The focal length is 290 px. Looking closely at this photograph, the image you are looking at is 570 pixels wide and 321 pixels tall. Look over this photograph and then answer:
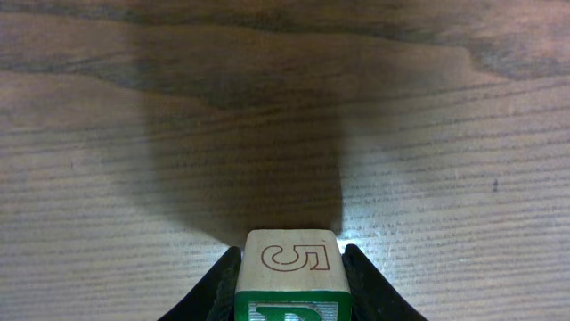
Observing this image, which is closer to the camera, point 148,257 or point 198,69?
point 198,69

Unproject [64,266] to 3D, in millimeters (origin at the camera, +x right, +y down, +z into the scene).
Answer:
(-79, 37, 101)

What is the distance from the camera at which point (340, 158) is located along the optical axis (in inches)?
3.67

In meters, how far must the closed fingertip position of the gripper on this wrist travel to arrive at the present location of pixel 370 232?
0.03

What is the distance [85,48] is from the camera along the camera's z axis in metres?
0.08

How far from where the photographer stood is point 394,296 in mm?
63

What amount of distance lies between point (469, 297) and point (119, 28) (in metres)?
0.16

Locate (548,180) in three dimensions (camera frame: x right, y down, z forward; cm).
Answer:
(9.2, 0.7, 10.1)

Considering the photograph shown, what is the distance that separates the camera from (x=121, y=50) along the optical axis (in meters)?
0.08

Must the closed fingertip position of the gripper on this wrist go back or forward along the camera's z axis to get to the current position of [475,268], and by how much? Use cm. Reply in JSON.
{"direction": "forward", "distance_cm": 1.7}

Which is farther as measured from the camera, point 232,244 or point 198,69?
point 232,244

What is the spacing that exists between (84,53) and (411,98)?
0.310 ft

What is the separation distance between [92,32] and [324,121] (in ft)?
0.23

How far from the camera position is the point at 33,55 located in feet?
0.26

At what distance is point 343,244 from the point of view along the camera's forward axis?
0.10 m

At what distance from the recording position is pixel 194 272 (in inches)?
4.15

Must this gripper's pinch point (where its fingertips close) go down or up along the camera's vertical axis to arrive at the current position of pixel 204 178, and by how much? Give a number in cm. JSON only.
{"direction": "up", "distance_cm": 2.8}

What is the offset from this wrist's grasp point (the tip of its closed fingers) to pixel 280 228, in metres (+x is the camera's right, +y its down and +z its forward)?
(-0.001, -0.010, 0.006)

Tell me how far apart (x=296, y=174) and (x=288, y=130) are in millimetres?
15

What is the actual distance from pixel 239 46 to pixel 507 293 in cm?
14.1

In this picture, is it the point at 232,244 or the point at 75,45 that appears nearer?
the point at 75,45

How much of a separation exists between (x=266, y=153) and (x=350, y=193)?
0.03m

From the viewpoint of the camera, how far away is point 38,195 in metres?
0.09

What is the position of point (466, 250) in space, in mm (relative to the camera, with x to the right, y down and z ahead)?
(68, 34, 109)

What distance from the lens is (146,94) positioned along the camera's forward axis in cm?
8.3
